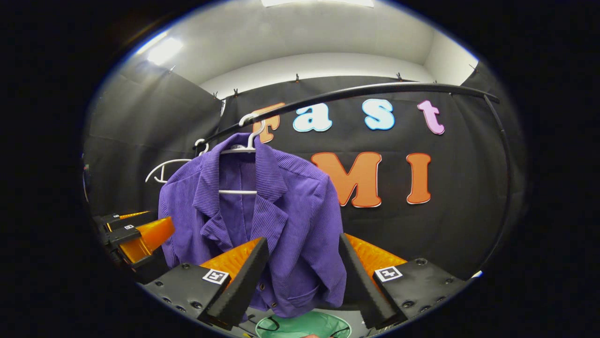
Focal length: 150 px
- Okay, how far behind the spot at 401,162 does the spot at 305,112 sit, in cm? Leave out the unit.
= 19
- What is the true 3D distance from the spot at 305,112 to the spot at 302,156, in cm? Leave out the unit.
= 35
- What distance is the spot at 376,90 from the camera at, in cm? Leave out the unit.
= 19
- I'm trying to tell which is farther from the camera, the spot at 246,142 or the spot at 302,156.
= spot at 302,156
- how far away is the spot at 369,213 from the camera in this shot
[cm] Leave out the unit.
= 73
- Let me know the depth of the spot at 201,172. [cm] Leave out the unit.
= 25
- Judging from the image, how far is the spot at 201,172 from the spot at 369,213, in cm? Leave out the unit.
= 78
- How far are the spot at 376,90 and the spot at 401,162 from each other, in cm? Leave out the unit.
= 69
